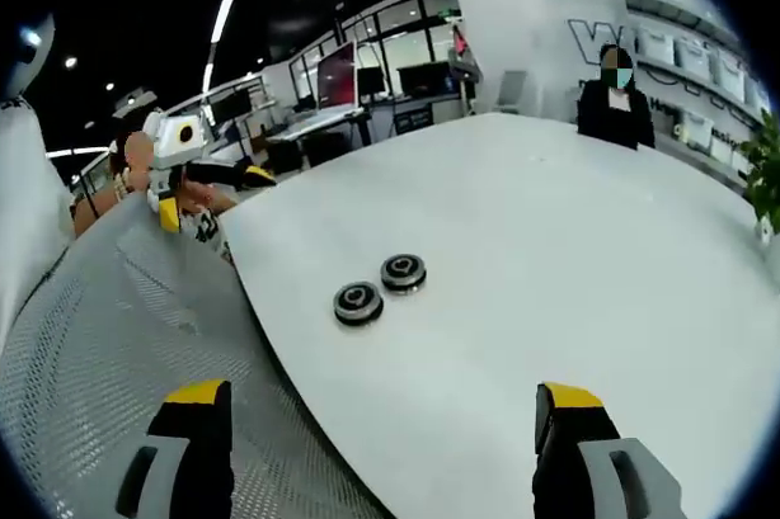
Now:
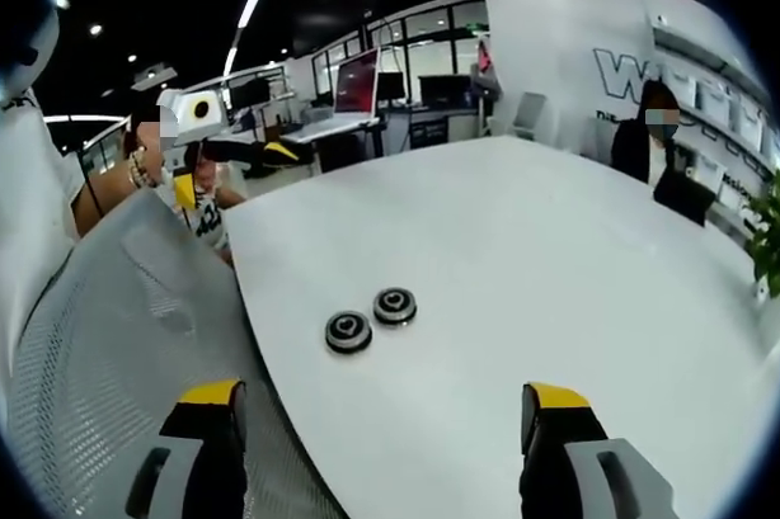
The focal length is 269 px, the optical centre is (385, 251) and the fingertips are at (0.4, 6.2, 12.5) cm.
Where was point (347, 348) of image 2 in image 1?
[357, 319]
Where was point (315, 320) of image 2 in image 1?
[322, 295]
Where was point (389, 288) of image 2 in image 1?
[395, 255]
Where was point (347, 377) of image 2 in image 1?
[359, 349]
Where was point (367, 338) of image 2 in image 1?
[377, 307]
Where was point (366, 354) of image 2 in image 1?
[377, 324]
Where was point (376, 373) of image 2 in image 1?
[389, 343]
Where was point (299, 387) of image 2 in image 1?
[310, 365]
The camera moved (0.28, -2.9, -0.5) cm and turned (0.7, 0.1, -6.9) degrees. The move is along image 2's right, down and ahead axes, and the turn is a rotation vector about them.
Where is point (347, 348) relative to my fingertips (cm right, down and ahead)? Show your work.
In image 1: (357, 319)
Lens distortion: too large to triangulate
Estimated depth: about 22.6 cm
Right of the camera: about -3.4 cm
Down from the camera: about 8.5 cm
Offset = (right, down, depth) - fingertips = (-3.4, 8.5, 22.6) - (0.4, 6.2, 12.5) = (-3.8, 2.3, 10.1) cm
Would the fingertips close on that exact spot? no
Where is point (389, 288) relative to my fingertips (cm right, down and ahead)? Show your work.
In image 1: (395, 255)
Lens distortion: small
With the camera's turn undone = (395, 255) rotated by (-0.7, -0.1, 6.9) degrees = (394, 259)
Disparity in y = 259 - 288 = -29 px
Pixels from centre = 259 - 251 = 8 px
Depth = (focal length * move down - pixels from centre * move ahead) / disparity = (269 * (-2.9) - 8 * (-0.5)) / (-29) = (-780.1 - (-4)) / (-29) = -776.1 / (-29) = 26.8 cm
Right of the camera = (x - centre x) * depth / focal length = (389 - 385) * 26.8 / 269 = 0.4 cm
Down from the camera = (y - centre y) * depth / focal length = (288 - 251) * 26.8 / 269 = 3.7 cm
Offset = (right, down, depth) - fingertips = (0.4, 3.7, 26.8) - (0.4, 6.2, 12.5) = (0.0, -2.5, 14.3) cm
Would the fingertips close on that exact spot? no
